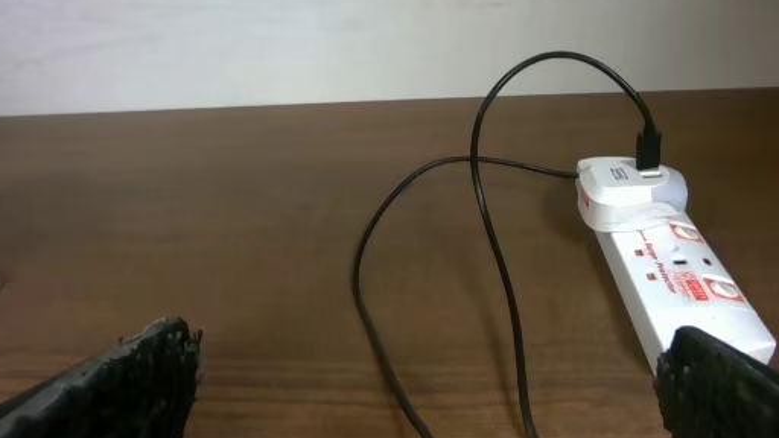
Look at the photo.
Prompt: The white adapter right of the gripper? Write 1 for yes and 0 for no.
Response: 1

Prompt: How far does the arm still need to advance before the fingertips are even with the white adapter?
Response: 0.168 meters.

